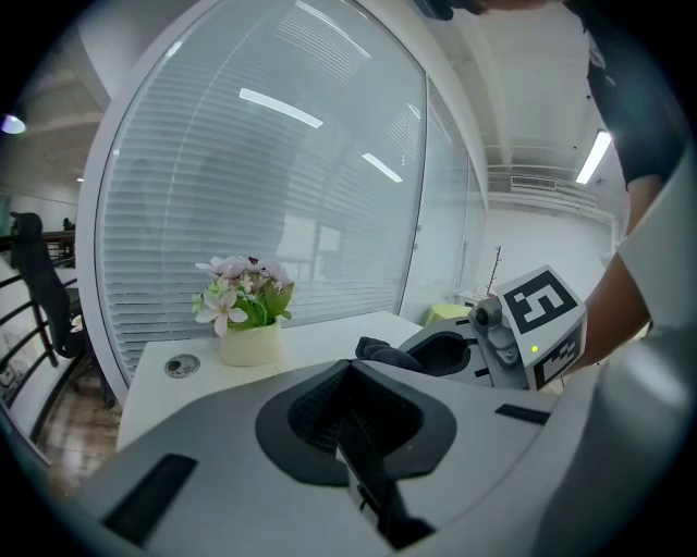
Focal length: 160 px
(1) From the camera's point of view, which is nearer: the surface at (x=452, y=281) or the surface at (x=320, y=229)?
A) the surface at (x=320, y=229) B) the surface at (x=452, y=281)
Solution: A
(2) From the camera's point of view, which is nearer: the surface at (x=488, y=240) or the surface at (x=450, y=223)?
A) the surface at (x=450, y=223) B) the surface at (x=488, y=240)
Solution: A
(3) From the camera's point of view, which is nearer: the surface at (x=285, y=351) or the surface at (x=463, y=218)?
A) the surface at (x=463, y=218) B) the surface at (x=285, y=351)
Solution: B
